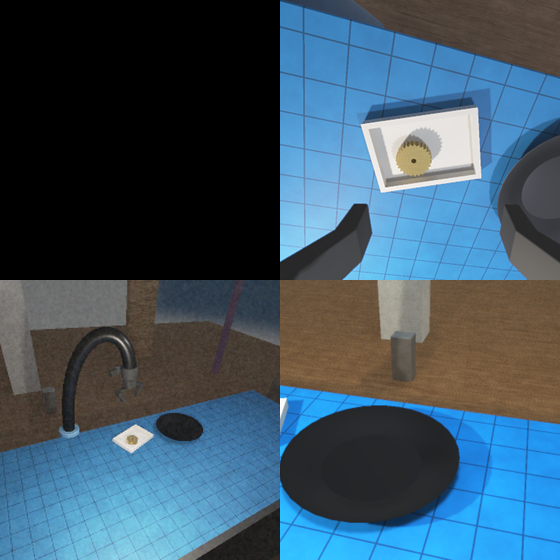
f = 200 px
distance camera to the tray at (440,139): 289 mm.
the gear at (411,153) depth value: 280 mm.
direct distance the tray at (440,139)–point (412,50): 124 mm.
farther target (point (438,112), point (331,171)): Point (331,171).
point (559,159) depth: 297 mm.
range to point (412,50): 246 mm.
